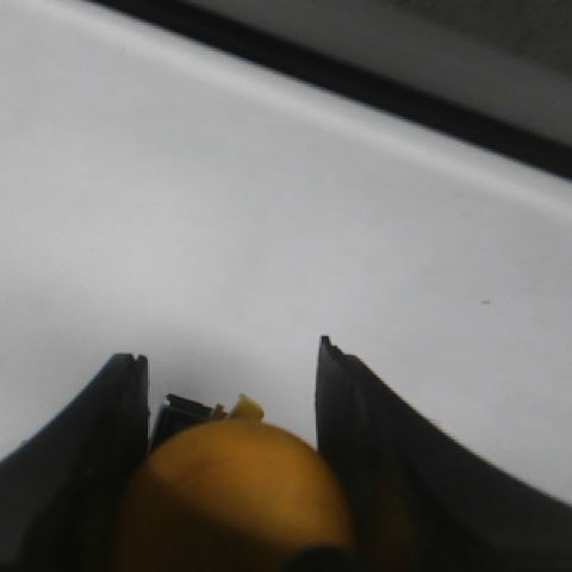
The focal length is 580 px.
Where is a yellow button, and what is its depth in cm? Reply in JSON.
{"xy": [235, 493], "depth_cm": 9.3}
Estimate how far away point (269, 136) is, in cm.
23.9
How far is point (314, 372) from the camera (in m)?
0.221
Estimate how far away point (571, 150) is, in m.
0.248
